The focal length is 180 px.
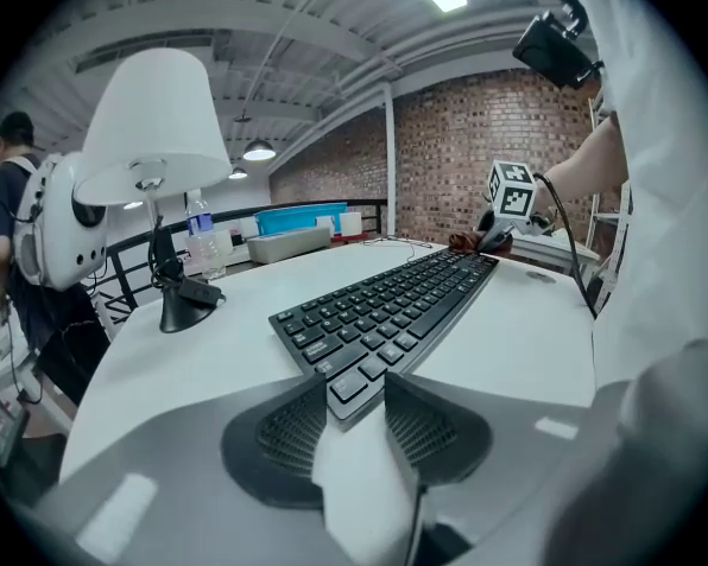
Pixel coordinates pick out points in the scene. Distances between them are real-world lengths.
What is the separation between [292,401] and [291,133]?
5210 mm

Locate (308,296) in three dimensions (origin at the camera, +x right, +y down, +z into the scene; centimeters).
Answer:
(-6.8, 1.9, 26.1)

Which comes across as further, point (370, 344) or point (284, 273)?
point (284, 273)

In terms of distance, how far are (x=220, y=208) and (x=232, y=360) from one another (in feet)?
19.803

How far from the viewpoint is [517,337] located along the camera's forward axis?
0.482 ft

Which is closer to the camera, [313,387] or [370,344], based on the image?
[313,387]

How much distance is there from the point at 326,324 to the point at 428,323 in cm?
9.5

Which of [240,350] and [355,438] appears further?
[240,350]

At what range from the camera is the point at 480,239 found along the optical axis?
1.143 ft

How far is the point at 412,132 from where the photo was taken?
5.695 ft

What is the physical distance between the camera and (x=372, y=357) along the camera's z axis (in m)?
0.127

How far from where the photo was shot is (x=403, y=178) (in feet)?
6.750

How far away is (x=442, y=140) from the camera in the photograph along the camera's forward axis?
5.064 ft

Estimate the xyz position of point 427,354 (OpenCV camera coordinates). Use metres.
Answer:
(0.065, 0.063, 0.146)

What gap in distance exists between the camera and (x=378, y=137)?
2.103 meters

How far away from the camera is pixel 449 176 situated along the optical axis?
1642 millimetres

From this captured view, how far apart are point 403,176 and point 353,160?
1034 millimetres

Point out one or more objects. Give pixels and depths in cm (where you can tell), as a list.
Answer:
- person (0, 221)
- keyboard (390, 311): 17.7 cm
